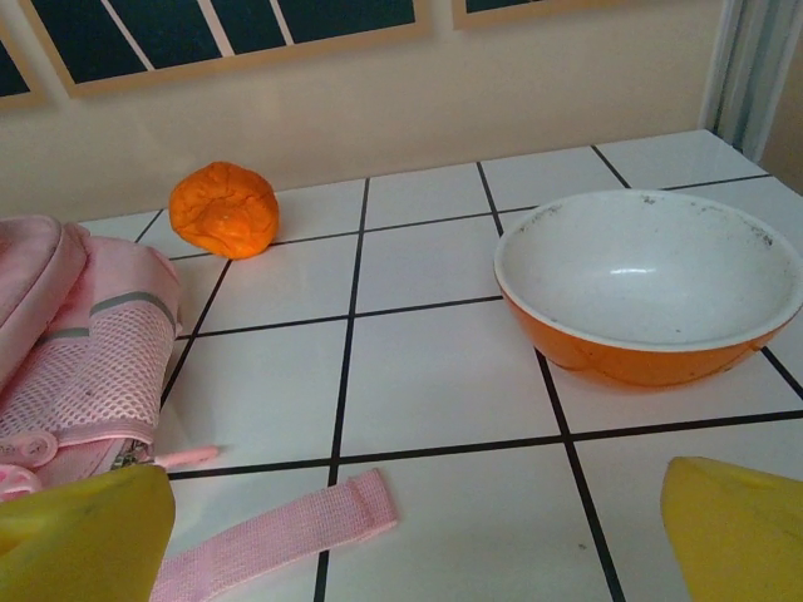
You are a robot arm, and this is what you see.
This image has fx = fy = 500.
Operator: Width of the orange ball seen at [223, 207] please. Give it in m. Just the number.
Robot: 0.077
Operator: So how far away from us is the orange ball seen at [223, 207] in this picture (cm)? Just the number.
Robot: 34.1
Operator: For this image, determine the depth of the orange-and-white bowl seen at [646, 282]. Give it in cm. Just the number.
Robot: 24.1
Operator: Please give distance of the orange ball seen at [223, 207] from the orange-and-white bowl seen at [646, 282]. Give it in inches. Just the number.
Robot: 10.6
